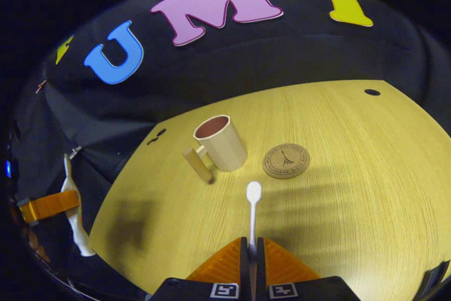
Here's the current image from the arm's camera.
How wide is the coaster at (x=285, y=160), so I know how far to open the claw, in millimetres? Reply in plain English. The estimated width of the coaster at (x=285, y=160) is 90 mm.
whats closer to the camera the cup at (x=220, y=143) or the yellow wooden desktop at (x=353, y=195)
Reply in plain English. Looking at the cup at (x=220, y=143) and the yellow wooden desktop at (x=353, y=195), what sits nearer the lens is the yellow wooden desktop.
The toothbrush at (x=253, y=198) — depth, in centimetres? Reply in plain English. Measured from the camera, the toothbrush at (x=253, y=198) is 15.5 cm away.
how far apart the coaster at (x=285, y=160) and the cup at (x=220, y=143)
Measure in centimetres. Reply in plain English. Taking depth into account, the coaster at (x=285, y=160) and the cup at (x=220, y=143) are 12.7 cm apart.
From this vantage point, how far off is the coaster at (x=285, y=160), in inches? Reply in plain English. The estimated depth of the coaster at (x=285, y=160) from the camera is 12.2 in.
